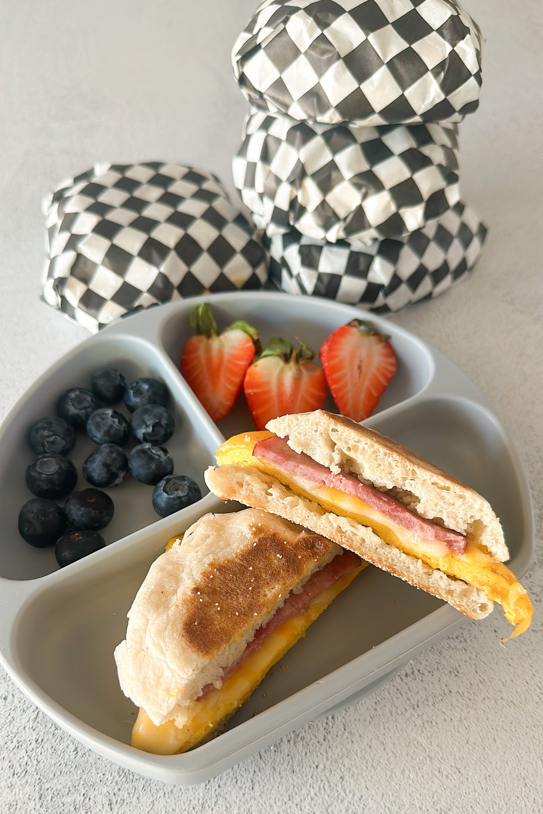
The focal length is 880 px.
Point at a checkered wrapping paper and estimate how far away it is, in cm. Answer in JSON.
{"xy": [144, 240], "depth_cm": 34.5}
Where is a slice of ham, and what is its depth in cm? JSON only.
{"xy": [357, 489], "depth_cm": 26.5}
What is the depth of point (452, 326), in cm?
37.8
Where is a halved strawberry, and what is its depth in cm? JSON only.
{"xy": [217, 361], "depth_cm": 33.1}
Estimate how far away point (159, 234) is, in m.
0.347
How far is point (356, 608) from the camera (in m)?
0.290
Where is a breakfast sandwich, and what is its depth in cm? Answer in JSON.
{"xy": [376, 508], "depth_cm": 26.4}
